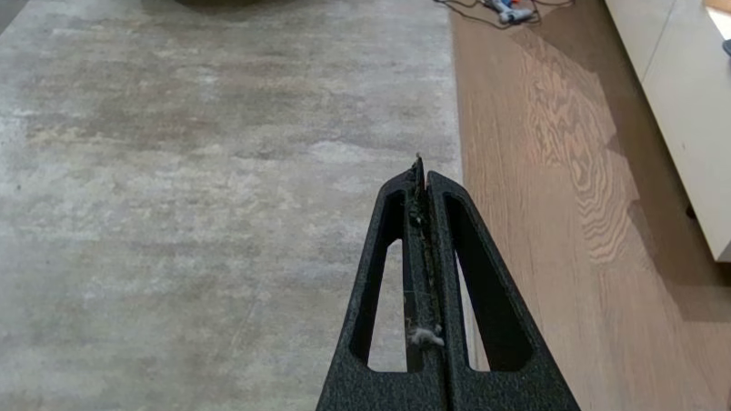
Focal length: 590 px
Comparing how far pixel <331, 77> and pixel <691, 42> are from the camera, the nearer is pixel <691, 42>.
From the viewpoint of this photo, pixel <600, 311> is 1.19 m away.
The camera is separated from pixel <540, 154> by 1.50 m.
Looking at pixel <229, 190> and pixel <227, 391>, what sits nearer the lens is pixel <227, 391>.
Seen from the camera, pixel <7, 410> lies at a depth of 1.06 m.
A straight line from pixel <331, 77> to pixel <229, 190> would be 0.50 m long.
